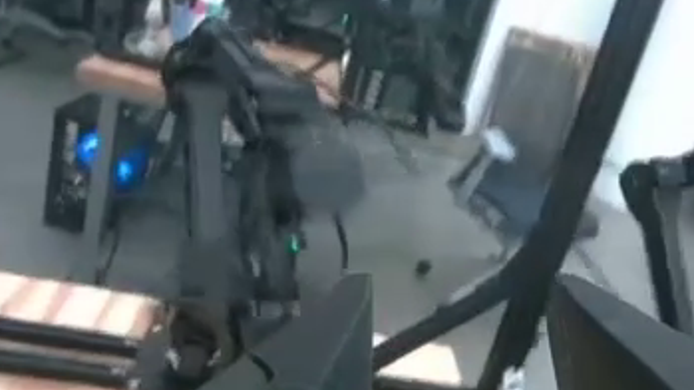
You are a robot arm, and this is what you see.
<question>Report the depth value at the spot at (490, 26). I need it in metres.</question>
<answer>Approx. 4.359 metres.</answer>
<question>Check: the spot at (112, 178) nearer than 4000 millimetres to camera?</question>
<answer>Yes.</answer>
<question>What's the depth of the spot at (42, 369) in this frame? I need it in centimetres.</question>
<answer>Approx. 73.7 centimetres.</answer>
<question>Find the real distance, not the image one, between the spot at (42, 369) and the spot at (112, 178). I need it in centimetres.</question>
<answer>Approx. 147.5 centimetres.</answer>
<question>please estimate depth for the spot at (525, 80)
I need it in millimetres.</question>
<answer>Approx. 2728 millimetres.</answer>
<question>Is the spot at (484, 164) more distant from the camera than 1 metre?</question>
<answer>Yes.</answer>
